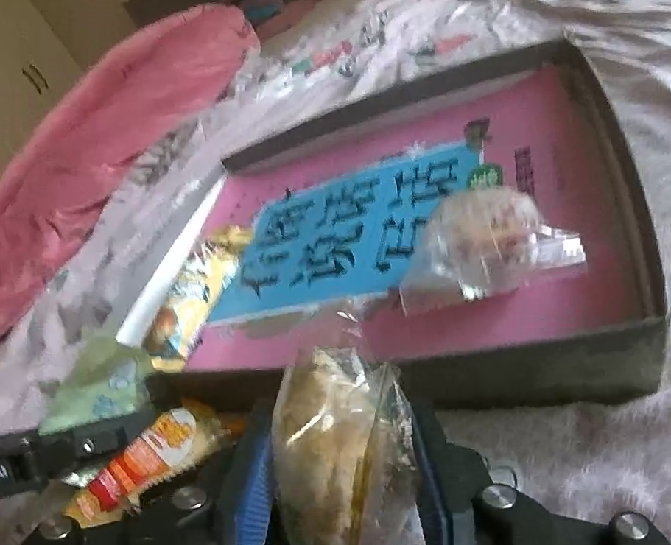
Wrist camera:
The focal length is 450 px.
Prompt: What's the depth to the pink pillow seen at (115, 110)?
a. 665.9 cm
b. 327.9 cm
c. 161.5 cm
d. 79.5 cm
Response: d.

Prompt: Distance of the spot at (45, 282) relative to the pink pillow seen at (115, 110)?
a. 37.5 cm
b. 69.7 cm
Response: a.

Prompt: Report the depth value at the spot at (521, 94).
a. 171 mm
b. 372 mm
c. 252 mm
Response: c.

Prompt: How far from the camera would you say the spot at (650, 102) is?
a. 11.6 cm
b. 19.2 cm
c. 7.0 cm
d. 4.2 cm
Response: b.

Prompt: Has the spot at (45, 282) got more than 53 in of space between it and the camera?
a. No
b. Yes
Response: a.

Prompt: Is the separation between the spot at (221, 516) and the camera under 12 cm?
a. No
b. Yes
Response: b.

